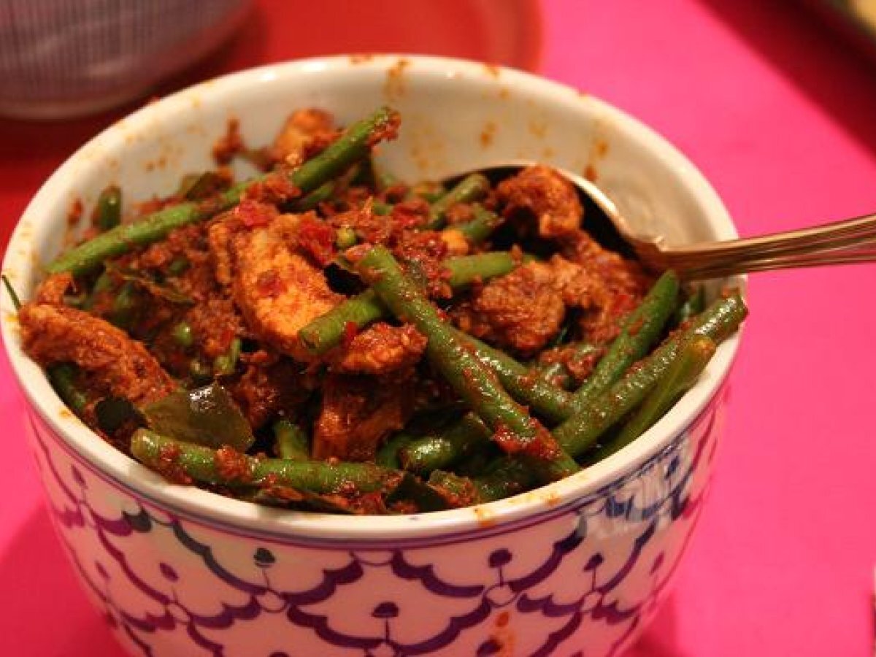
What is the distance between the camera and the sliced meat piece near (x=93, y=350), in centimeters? 31.0 centimeters.
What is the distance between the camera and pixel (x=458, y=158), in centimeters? 39.0 centimeters.
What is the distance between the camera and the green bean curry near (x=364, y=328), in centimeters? 30.3 centimeters.
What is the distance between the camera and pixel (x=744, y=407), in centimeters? 40.8 centimeters.
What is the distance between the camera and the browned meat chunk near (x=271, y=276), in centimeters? 31.1 centimeters.
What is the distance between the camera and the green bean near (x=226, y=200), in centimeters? 34.9 centimeters.
